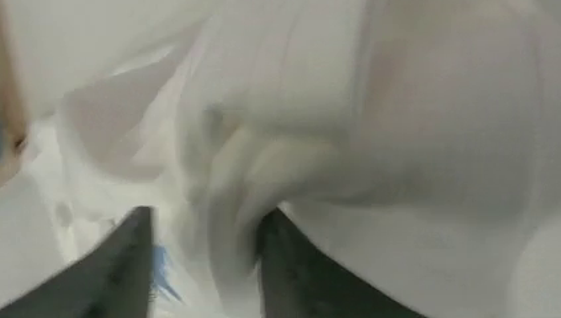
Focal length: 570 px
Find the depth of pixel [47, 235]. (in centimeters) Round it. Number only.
63
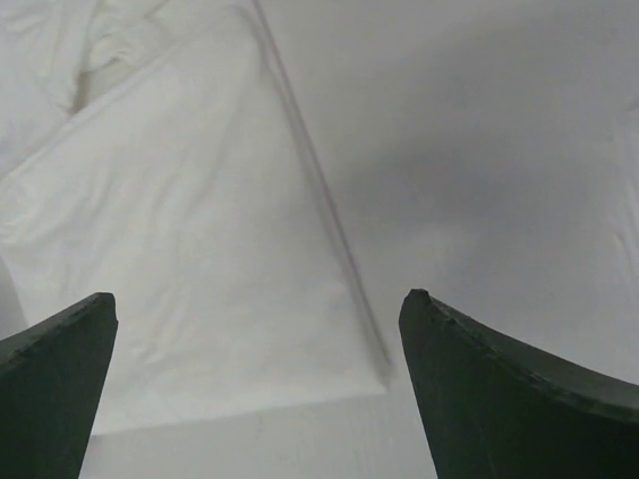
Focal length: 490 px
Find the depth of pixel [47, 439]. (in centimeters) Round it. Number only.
10
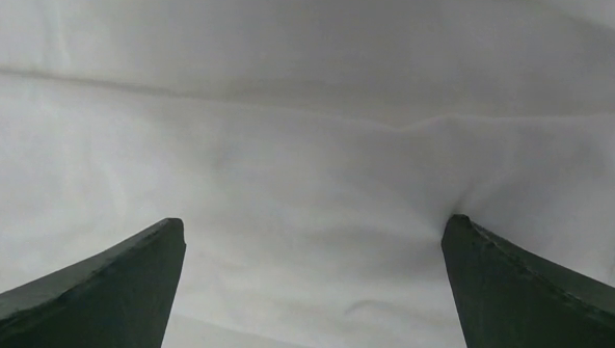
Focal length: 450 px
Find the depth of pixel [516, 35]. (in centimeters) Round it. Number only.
11
